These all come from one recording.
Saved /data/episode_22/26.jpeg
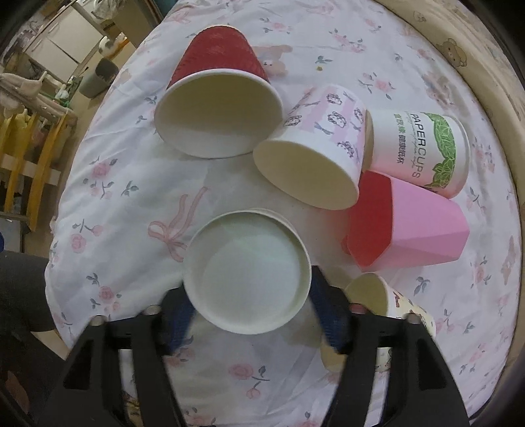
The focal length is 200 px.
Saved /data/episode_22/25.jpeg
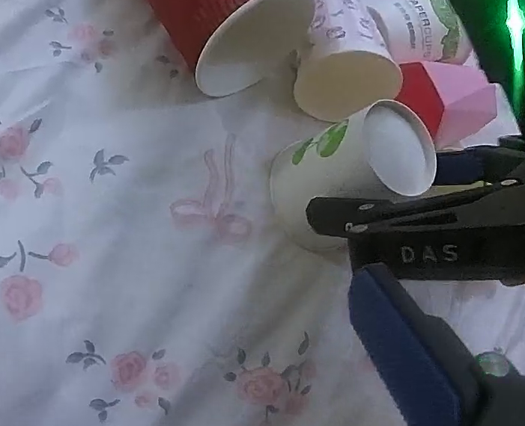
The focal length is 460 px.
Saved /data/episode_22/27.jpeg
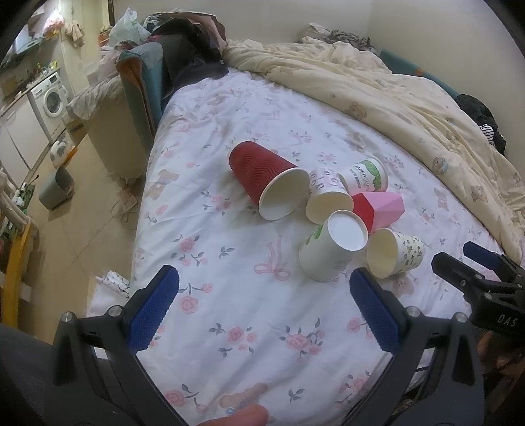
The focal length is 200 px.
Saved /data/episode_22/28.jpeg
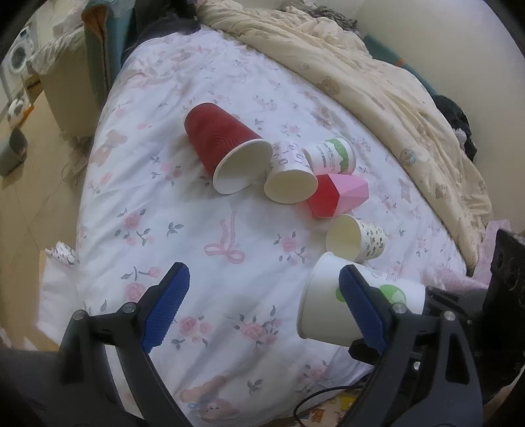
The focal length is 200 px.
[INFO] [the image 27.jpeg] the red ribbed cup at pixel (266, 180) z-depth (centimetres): 25.0
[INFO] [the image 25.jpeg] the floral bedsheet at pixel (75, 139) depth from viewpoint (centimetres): 23.3
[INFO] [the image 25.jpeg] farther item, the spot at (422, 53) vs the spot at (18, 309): spot at (422, 53)
